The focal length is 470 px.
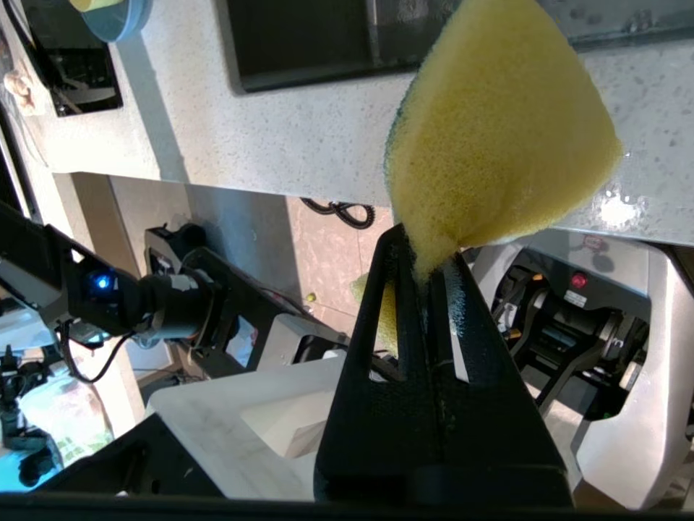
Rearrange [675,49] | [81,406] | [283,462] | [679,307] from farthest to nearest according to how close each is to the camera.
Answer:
1. [81,406]
2. [679,307]
3. [283,462]
4. [675,49]

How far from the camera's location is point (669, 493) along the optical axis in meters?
1.016

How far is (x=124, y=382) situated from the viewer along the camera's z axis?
1292 mm

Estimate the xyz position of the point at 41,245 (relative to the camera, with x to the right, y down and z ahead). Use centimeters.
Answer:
(-30.5, -1.5, 48.1)

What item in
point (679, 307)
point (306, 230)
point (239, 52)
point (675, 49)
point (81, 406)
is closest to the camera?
point (675, 49)

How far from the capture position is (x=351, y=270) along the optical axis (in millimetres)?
1740

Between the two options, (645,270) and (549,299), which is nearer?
(645,270)

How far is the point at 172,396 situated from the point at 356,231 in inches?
53.30

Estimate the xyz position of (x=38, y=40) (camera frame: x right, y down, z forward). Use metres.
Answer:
(-0.538, -0.385, 0.839)

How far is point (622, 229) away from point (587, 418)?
936 mm

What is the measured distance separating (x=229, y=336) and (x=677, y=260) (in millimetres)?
740

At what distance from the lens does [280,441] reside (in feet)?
1.332

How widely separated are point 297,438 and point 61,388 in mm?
1442

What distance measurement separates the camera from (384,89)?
345 millimetres

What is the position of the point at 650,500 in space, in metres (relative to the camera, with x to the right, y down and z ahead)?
(0.634, 0.502, 0.931)

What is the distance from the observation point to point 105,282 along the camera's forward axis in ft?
1.766

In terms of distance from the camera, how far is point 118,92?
67.2 cm

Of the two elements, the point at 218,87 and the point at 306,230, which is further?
the point at 306,230

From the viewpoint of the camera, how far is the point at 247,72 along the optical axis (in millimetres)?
490

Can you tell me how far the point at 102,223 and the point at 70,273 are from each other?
116.86 inches

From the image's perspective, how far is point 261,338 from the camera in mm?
591

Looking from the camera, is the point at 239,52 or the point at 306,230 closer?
the point at 239,52

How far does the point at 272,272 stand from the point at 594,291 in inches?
58.39
